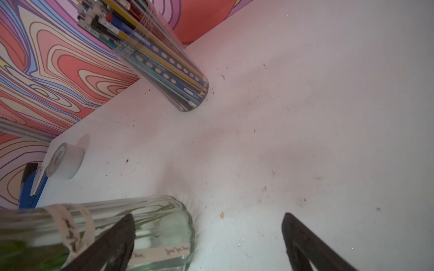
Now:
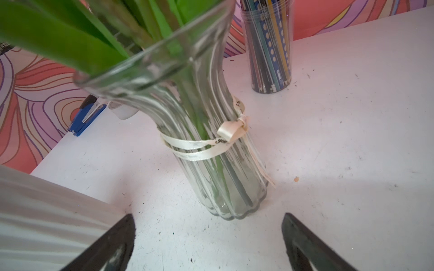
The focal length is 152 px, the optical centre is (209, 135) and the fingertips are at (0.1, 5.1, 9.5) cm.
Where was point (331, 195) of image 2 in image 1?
[252, 227]
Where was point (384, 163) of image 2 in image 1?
[294, 174]
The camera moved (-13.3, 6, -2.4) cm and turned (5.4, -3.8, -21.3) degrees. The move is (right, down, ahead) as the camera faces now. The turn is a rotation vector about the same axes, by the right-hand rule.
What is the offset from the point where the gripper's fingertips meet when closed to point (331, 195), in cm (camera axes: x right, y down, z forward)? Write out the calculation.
In image 1: (252, 227)
Lens distortion: small
Without the rotation = (252, 227) rotated by (-5.4, 3.8, 21.3) degrees = (224, 261)
Shift in x = 224 − 331 = -107 px
Pixels from centre = 224 − 209 = 15 px
Depth = (focal length × move right − pixels from centre × move ahead) / shift = (152 × (-13.3) − 15 × (-2.4)) / (-107) = (-2021.6 − (-36)) / (-107) = -1985.6 / (-107) = 18.6 cm
Right of the camera ≈ 15.0 cm
Down from the camera ≈ 6.9 cm
From the fingertips = (right, down, depth) − fingertips = (15.0, 6.9, 18.6) − (0.1, 5.1, 9.5) = (14.9, 1.8, 9.1) cm
Would closing now pinch that exact spot? no
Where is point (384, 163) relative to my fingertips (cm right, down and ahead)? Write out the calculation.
In image 1: (294, 174)
Lens distortion: small
Without the rotation = (294, 174) rotated by (-5.4, 3.8, 21.3) degrees = (287, 224)
Shift in x = 287 − 384 = -97 px
Pixels from centre = 287 − 209 = 78 px
Depth = (focal length × move right − pixels from centre × move ahead) / shift = (152 × (-13.3) − 78 × (-2.4)) / (-97) = (-2021.6 − (-187.2)) / (-97) = -1834.4 / (-97) = 18.9 cm
Right of the camera ≈ 21.8 cm
Down from the camera ≈ 3.3 cm
From the fingertips = (right, down, depth) − fingertips = (21.8, 3.3, 18.9) − (0.1, 5.1, 9.5) = (21.7, -1.8, 9.4) cm
Would closing now pinch that exact spot? no
